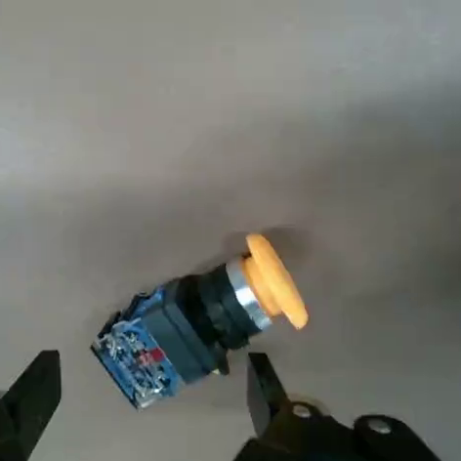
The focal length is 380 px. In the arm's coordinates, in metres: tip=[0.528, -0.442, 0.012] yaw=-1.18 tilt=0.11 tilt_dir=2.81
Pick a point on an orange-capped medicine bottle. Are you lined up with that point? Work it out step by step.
Orange-capped medicine bottle: at (188, 327)
Where the gripper would land: (155, 362)
Gap right in the image ~ 0.015 m
Gap up in the image ~ 0.022 m
Image right, in the arm's axes = (cos(yaw), sin(yaw)) = (cos(-1.18), sin(-1.18)) = (0.381, -0.925)
Image up, in the arm's axes = (-sin(yaw), cos(yaw)) = (0.925, 0.381)
Move = gap right * image right + gap up * image up = 0.015 * (0.381, -0.925) + 0.022 * (0.925, 0.381) = (0.026, -0.005) m
New position = tip + move = (0.528, -0.442) + (0.026, -0.005) = (0.554, -0.447) m
Distance to move = sqrt(0.026**2 + (-0.005)**2) = 0.026 m
Lined up (within 0.02 m)? 0.026 >= 0.02, so no
